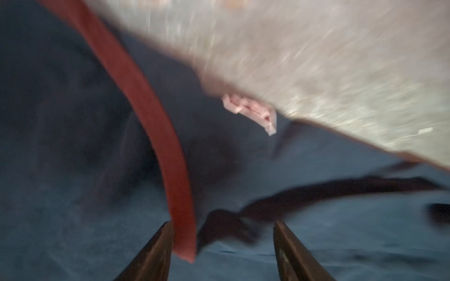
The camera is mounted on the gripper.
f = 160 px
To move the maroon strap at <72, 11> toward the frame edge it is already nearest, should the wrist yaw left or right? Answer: right
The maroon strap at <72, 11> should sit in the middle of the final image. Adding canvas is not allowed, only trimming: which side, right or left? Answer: right
